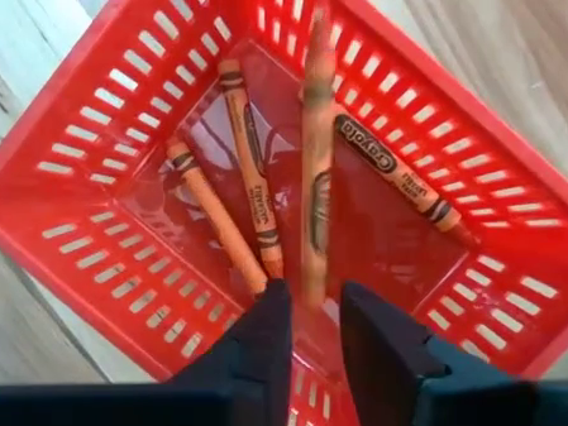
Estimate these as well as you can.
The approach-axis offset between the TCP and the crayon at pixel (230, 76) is 6.8 cm.
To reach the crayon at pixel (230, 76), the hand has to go left.
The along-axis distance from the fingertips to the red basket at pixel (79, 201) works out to 4.3 cm.
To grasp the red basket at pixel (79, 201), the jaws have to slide left.
